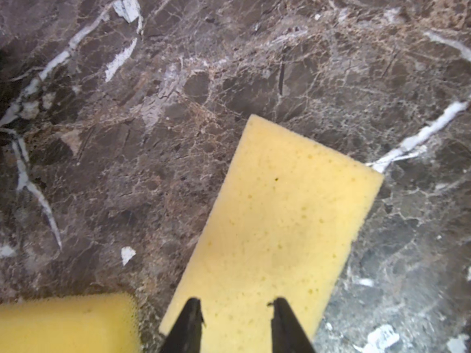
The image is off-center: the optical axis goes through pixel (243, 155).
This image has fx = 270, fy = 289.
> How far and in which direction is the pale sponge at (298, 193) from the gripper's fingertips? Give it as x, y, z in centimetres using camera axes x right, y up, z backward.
[2.9, 3.5, -3.3]
